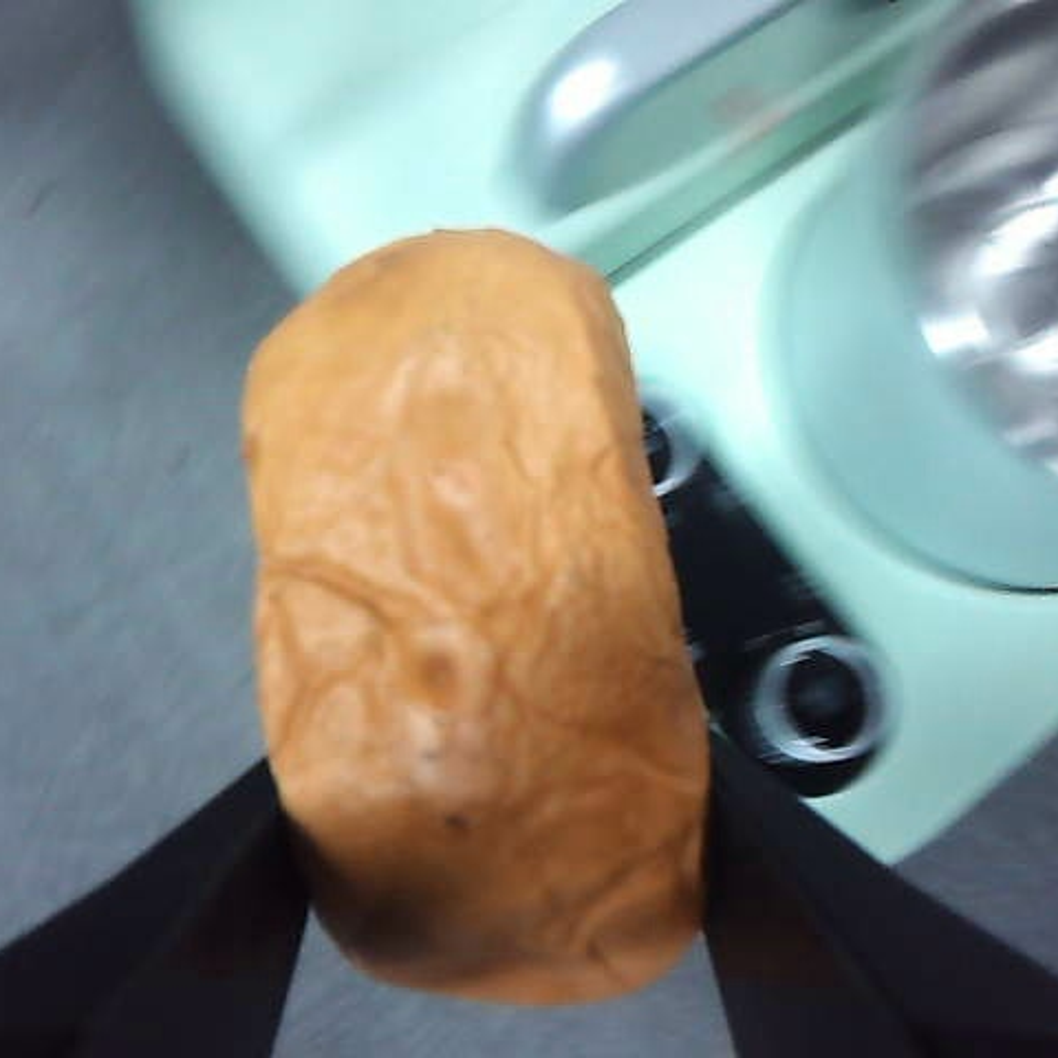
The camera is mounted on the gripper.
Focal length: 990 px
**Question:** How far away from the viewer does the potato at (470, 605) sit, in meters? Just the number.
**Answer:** 0.100

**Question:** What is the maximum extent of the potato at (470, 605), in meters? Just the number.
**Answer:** 0.086

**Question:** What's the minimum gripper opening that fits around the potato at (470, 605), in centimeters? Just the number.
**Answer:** 4.6

